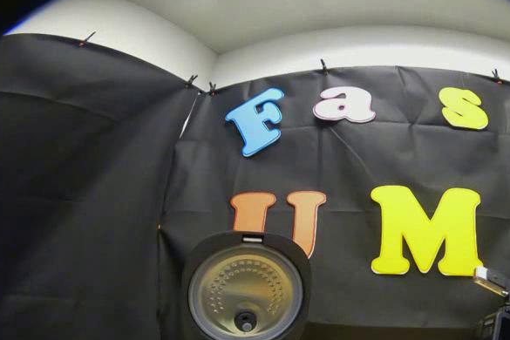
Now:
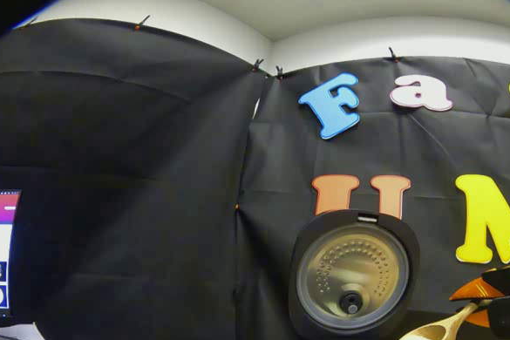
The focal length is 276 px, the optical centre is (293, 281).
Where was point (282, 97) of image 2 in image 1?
[211, 114]
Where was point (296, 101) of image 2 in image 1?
[223, 118]
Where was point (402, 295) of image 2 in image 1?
[298, 312]
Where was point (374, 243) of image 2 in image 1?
[264, 262]
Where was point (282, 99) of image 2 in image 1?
[211, 116]
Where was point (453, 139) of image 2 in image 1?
[372, 151]
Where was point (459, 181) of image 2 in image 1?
[375, 193]
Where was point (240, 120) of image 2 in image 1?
[167, 139]
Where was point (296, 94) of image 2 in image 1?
[224, 111]
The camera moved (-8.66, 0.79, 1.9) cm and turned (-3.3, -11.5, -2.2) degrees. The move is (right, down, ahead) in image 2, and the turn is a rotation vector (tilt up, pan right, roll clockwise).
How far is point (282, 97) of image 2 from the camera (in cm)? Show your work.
Match in image 1: (211, 114)
Lens distortion: too large to triangulate
Depth ≈ 92.6 cm
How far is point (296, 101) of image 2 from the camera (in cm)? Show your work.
Match in image 1: (223, 118)
Lens distortion: too large to triangulate
Depth ≈ 90.0 cm
